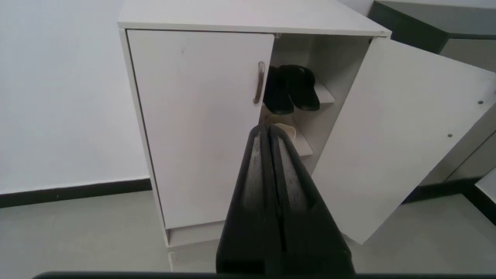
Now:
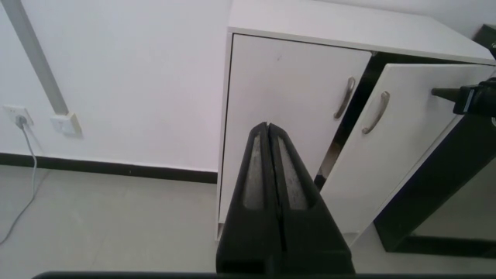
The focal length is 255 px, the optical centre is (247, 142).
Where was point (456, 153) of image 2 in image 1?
hidden
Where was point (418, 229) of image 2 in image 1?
hidden
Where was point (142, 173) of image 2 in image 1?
[72, 195]
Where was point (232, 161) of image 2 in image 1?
[161, 164]
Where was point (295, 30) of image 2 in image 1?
[195, 19]
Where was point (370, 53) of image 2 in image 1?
[273, 36]
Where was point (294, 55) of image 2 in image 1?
[199, 45]
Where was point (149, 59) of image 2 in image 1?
[49, 66]
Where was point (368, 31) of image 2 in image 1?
[271, 14]
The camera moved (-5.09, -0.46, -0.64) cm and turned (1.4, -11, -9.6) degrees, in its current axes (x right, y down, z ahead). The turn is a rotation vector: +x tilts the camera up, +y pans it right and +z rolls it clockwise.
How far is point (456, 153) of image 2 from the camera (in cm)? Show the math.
Same point in image 1: hidden, so can't triangulate
Depth ≈ 68.0 cm
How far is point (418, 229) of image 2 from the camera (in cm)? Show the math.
Same point in image 1: hidden, so can't triangulate
Depth ≈ 82.3 cm
